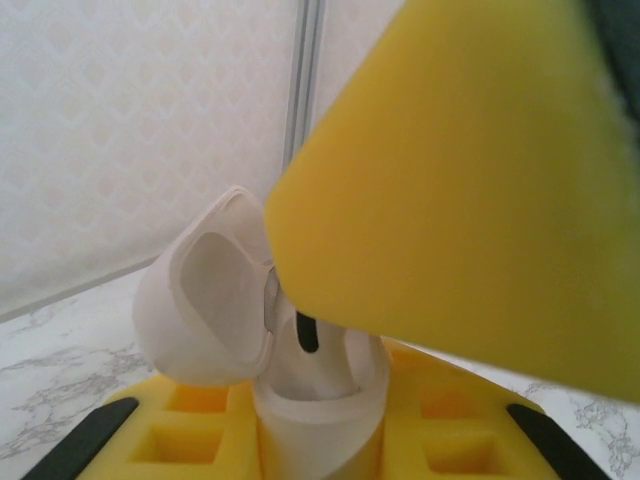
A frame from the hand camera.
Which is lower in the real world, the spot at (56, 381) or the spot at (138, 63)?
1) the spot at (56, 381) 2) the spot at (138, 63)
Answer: 1
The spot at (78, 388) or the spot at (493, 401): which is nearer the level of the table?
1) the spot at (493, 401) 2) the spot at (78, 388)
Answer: 2
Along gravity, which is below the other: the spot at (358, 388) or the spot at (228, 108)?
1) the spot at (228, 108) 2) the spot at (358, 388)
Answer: 1
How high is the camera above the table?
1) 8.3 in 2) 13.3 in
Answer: 2
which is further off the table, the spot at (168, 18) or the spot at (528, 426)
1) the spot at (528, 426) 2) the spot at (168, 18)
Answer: 2
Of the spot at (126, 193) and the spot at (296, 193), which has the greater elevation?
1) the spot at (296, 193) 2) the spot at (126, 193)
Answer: 1
